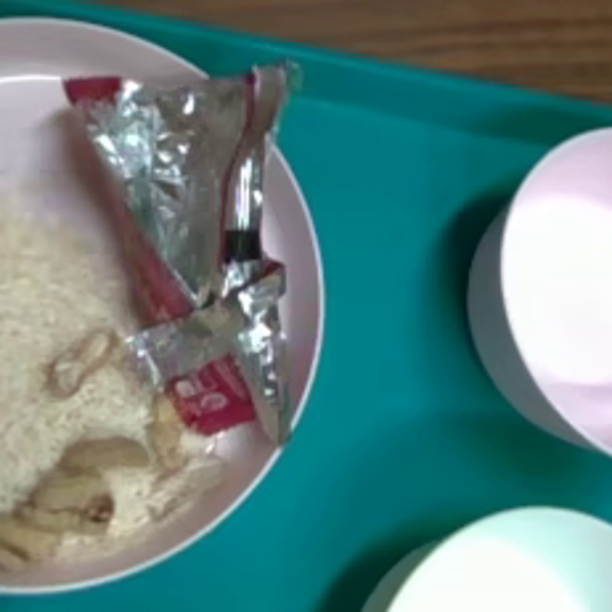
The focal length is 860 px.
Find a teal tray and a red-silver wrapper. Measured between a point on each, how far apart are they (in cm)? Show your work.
Teal tray: pixel (411, 144), depth ≈ 34.2 cm
Red-silver wrapper: pixel (184, 139), depth ≈ 27.8 cm
Gap in the image plane ≈ 8.8 cm
Depth gap = 34.2 - 27.8 = 6.4 cm
Distance = √(gap in the image plane² + depth gap²) = √(8.8² + 6.4²) = 10.9 cm
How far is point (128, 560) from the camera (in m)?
0.26
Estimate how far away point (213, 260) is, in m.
0.25
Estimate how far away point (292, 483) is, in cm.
29.5
